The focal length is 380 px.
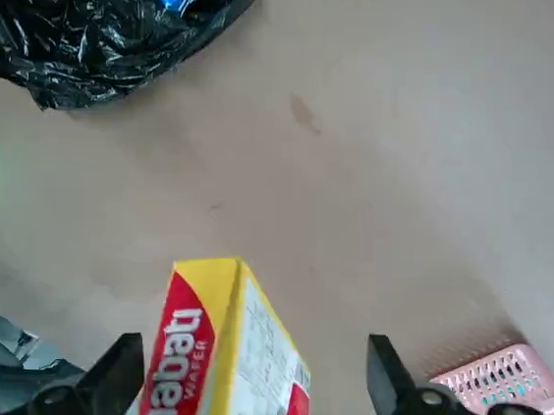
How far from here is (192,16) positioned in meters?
0.446

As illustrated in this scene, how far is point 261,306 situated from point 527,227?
626mm

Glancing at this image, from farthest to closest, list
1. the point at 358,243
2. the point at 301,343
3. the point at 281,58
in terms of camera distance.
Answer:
the point at 301,343, the point at 358,243, the point at 281,58

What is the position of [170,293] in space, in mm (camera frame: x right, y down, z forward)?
(-43, 35, 154)

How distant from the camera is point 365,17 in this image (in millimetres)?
476

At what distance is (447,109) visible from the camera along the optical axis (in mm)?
532

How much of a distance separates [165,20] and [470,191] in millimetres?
502

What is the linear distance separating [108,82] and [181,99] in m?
0.095

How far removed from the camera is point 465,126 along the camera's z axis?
1.780 ft

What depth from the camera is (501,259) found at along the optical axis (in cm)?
66.1

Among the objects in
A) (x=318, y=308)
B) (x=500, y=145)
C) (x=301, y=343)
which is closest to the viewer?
(x=500, y=145)

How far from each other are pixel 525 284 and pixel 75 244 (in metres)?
0.809

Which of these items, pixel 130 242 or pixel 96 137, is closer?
pixel 96 137

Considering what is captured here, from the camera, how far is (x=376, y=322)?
739 mm

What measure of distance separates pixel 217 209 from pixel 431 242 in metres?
0.365

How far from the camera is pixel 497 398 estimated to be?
0.726 metres

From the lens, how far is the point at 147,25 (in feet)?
1.549

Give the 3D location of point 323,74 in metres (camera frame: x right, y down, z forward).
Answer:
(0.062, -0.178, 0.511)

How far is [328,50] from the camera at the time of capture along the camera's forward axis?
0.496 meters

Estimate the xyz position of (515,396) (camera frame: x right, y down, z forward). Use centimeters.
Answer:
(45.3, 36.1, 71.0)

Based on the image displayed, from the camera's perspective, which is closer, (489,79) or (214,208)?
(489,79)

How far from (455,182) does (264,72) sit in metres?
0.334

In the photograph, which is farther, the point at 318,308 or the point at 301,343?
the point at 301,343
